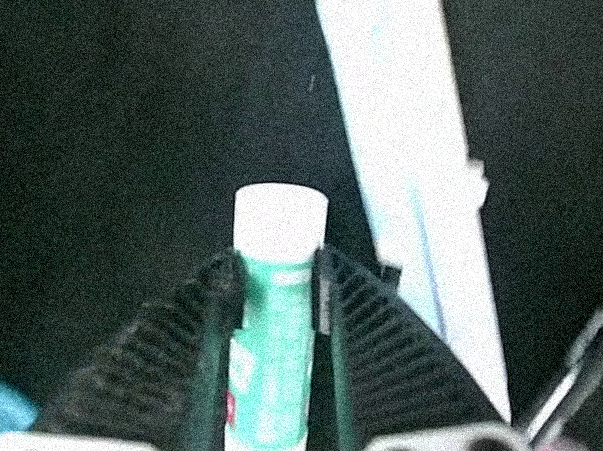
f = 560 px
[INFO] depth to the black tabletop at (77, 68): 5 inches
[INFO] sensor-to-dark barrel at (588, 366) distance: 5 inches
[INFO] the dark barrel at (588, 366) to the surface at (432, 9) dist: 3 inches
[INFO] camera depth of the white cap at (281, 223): 5 inches
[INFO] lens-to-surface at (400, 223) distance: 5 inches
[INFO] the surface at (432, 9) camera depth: 4 inches
